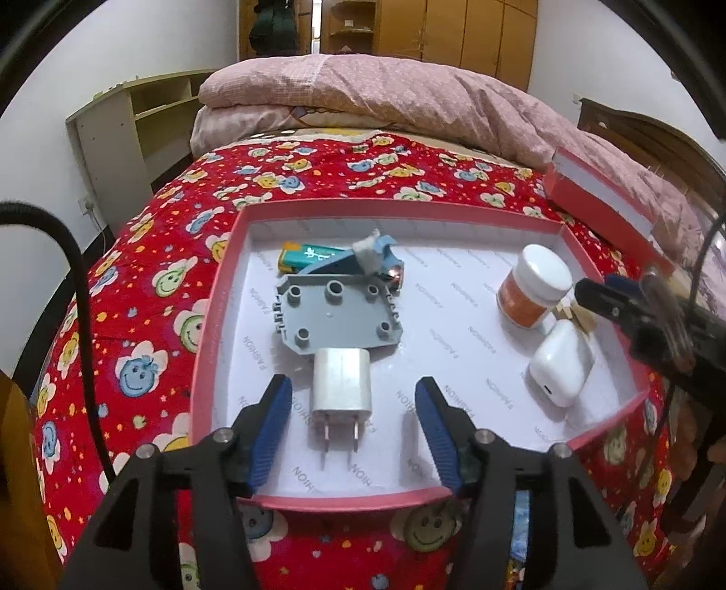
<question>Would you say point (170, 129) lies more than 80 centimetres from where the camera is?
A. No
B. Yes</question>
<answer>B.</answer>
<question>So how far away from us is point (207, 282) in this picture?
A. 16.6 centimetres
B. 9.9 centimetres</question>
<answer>A.</answer>
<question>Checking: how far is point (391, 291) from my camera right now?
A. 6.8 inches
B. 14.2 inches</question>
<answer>A.</answer>
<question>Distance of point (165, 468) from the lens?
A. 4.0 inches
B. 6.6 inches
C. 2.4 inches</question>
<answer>C.</answer>
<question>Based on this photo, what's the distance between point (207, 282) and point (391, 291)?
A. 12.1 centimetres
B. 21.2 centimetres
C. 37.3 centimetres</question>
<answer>A.</answer>
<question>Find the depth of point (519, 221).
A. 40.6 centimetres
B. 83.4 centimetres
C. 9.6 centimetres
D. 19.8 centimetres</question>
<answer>D.</answer>
